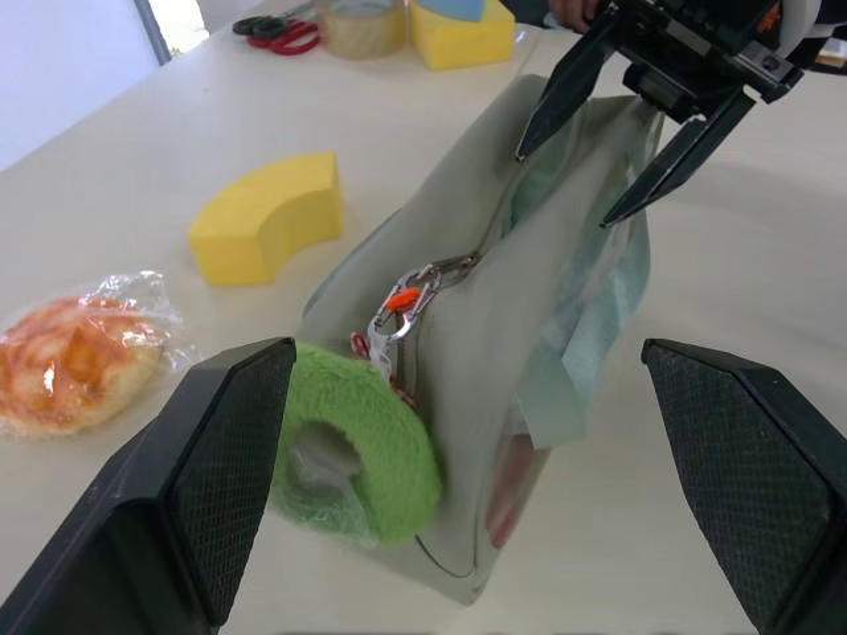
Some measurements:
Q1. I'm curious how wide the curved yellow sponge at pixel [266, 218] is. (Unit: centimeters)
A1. 6.7 cm

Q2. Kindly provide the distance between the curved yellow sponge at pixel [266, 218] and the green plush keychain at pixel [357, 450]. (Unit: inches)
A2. 10.2 in

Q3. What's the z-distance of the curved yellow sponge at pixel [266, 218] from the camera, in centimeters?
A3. 35.5 cm

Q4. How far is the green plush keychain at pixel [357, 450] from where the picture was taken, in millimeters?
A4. 136 mm

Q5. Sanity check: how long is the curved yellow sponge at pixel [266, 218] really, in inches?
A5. 4.6 in

